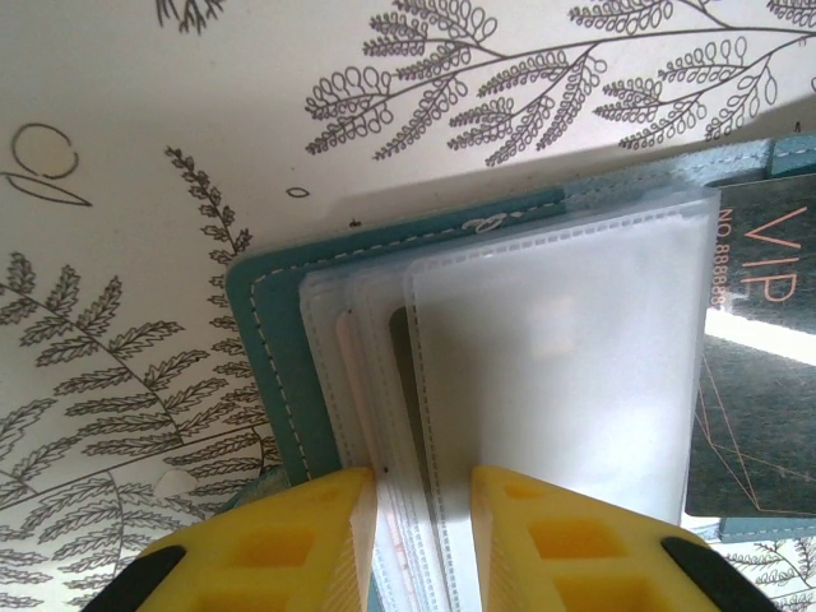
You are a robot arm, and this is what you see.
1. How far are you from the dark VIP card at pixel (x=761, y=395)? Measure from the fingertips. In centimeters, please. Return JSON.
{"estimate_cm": 7.6}
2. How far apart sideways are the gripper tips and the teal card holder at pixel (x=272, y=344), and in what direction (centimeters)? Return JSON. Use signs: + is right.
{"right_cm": -2.5}
